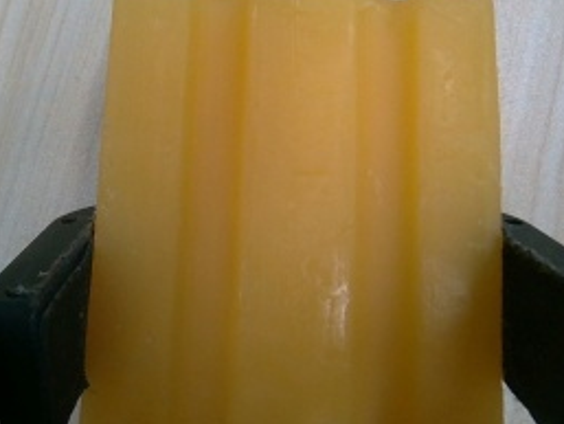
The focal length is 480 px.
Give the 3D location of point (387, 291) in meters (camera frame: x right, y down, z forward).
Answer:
(0.016, 0.013, 0.077)

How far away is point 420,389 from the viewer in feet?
0.252

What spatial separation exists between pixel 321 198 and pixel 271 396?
3.2 centimetres

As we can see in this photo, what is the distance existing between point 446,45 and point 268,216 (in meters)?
0.042

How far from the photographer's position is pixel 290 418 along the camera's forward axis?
73 mm

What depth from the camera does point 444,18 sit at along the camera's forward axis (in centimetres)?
8.2

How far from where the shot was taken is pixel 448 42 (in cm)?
8.2

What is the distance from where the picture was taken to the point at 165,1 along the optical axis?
0.256 ft

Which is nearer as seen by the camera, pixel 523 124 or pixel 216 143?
pixel 216 143

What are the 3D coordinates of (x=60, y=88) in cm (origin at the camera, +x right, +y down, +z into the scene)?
(-5.6, -3.1, 11.4)

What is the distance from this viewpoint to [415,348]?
0.077 m

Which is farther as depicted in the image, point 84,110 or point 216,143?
point 84,110

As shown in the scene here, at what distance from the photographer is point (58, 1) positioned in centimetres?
11.6

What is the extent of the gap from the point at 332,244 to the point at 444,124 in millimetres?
27

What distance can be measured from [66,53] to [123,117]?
54 mm

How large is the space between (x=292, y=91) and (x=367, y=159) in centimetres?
1.6

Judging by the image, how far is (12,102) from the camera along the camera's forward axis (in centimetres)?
11.3

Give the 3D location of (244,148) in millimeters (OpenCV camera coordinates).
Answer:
(-6, -10, 77)

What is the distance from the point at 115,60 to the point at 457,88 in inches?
2.26

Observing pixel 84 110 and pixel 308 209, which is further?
pixel 84 110

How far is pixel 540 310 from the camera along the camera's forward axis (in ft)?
0.250
